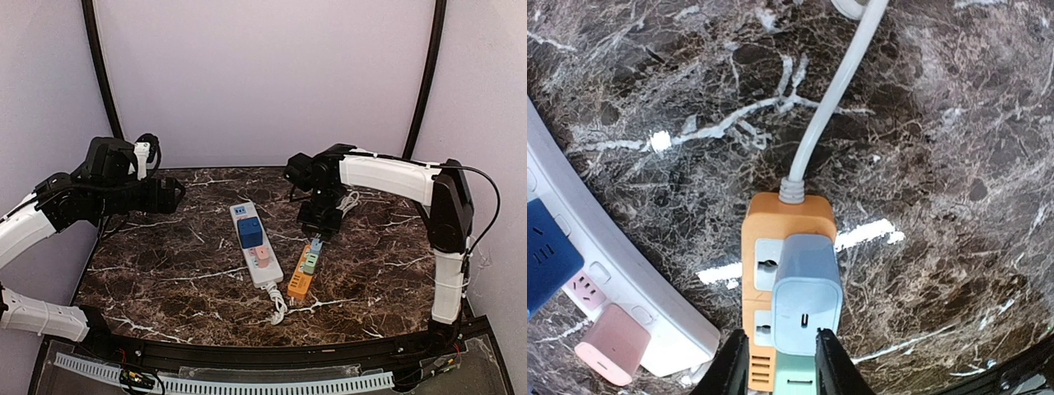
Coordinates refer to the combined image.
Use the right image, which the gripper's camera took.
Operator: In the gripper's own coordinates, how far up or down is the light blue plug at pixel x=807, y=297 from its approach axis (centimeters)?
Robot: That's 0.7 cm up, gripper frame.
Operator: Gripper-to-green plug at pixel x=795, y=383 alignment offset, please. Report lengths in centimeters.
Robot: About 0.6 cm to the right and 4.8 cm down.
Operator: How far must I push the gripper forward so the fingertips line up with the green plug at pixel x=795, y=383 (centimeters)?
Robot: Roughly 0.7 cm.
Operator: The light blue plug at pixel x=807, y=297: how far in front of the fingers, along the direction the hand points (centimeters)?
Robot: 1.6 cm along the approach axis.
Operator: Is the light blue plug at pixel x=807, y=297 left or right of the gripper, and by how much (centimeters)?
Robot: 0.9 cm to the right, more or less.
